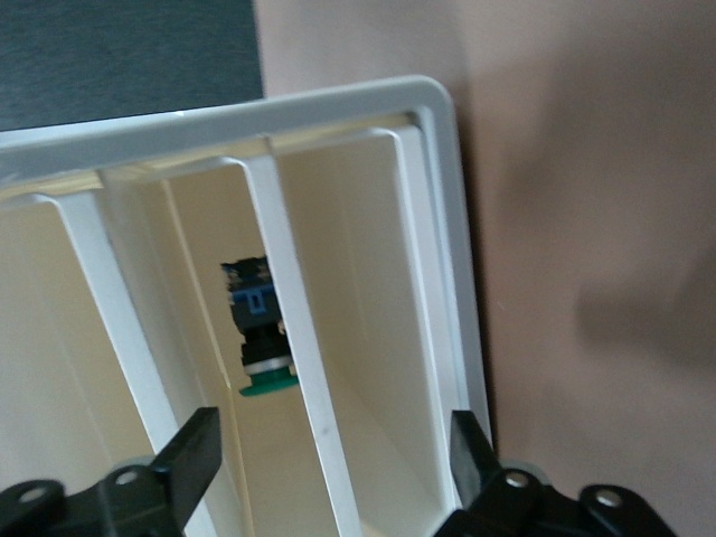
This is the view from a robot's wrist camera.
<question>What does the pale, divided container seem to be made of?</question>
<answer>It seems to be made of plastic.</answer>
<question>Could you estimate how far the small green-capped push button seen at column 260, row 335 is from the camera? No need to be exact.</question>
<answer>Approximately 24 cm.</answer>
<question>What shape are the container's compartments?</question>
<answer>Long and rectangular</answer>
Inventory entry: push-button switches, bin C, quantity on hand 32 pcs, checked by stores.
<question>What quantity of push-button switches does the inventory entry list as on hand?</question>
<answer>32 pcs</answer>
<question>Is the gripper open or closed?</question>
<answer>Open</answer>
<question>Determine the distance from the spot at column 528, row 31 to the spot at column 380, row 514. No need to be exact.</question>
<answer>Just about 28 cm.</answer>
<question>What distance is there between the small green-capped push button seen at column 260, row 335 and the spot at column 231, row 495? No need to be exact.</question>
<answer>9 cm</answer>
